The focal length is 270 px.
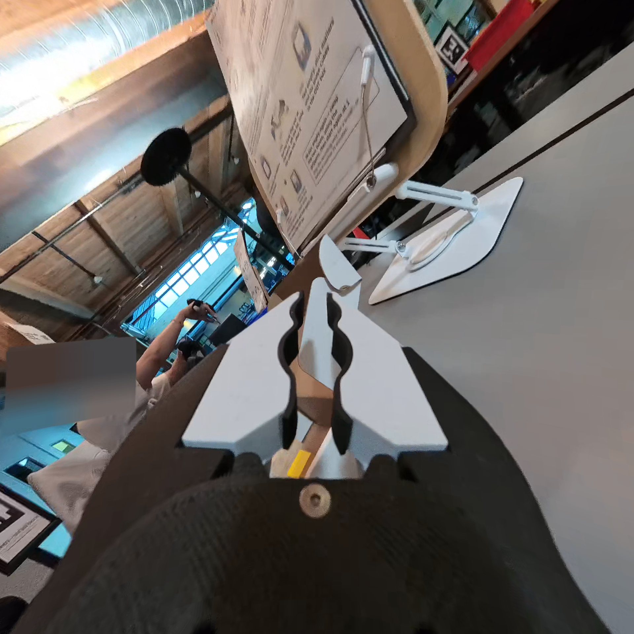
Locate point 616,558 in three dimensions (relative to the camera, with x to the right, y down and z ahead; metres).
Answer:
(0.103, 0.083, 0.092)

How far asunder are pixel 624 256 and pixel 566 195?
11.6 centimetres

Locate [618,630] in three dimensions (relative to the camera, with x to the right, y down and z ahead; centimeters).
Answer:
(9.4, 9.7, 8.3)

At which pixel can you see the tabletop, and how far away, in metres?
(514, 377), 0.165 metres

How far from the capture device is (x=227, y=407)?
0.235 ft

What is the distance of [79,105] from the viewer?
2.068 metres

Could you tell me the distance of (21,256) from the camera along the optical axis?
10.431 feet

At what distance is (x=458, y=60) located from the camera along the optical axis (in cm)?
195.2

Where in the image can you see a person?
(154, 360)

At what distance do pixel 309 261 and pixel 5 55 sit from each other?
8.225 feet

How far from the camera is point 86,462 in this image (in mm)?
1105

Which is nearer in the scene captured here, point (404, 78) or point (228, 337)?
point (404, 78)

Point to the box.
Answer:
(312,386)

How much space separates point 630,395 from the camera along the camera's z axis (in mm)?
117

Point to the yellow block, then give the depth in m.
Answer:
(298,463), 0.243 m

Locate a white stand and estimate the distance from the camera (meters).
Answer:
[480,240], 0.303 meters

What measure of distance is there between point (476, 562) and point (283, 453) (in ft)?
1.015

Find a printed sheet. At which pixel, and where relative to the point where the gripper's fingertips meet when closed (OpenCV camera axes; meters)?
(326, 120), offset (0.009, -0.189, 0.123)

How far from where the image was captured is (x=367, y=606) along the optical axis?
3.9cm

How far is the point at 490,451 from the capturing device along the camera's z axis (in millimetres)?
62

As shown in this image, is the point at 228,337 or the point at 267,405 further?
the point at 228,337

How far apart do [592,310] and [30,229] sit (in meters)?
2.846
